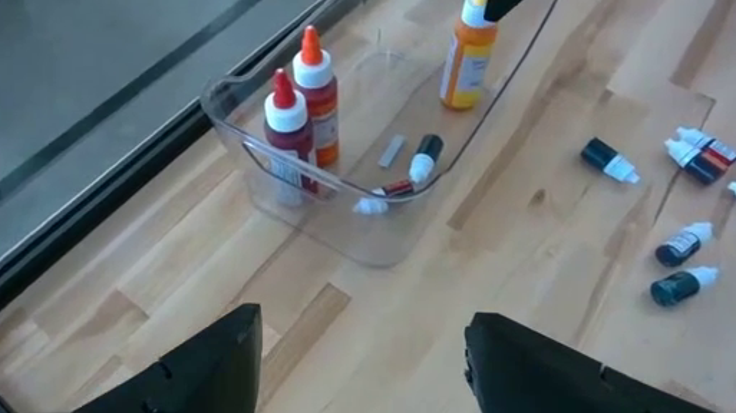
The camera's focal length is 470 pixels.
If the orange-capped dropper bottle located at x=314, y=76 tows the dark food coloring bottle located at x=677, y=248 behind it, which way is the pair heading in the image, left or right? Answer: left
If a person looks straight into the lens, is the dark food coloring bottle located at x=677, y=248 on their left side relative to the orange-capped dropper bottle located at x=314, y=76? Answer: yes
